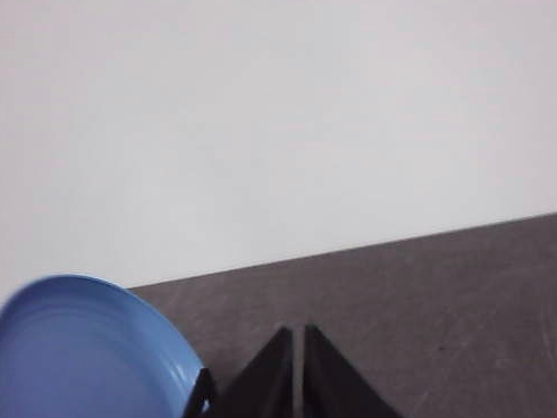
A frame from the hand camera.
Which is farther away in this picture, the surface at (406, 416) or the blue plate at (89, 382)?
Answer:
My answer is the surface at (406, 416).
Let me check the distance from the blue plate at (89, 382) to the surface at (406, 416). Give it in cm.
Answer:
It comes to 24.3 centimeters.
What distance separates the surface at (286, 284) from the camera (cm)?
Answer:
The depth is 69.4 centimeters.
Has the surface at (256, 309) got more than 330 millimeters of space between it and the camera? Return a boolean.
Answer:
true
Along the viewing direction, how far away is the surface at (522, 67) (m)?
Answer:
0.652 meters.
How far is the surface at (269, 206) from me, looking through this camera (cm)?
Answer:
75.0 centimeters from the camera.
